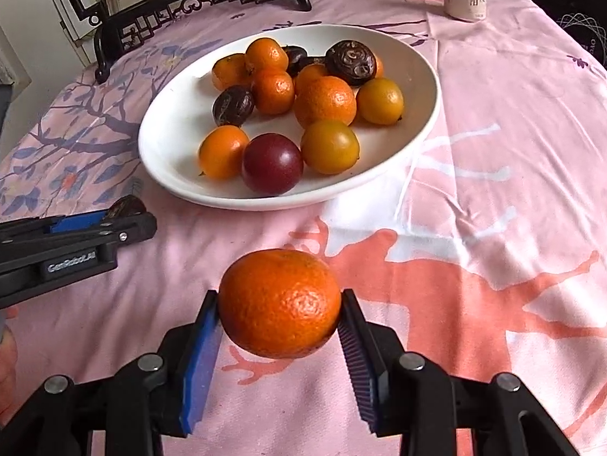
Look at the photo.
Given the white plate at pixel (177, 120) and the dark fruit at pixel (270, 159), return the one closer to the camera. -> The dark fruit.
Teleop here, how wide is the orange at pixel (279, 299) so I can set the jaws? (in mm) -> 41 millimetres.
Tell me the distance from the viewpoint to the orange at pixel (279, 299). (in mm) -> 102 millimetres.
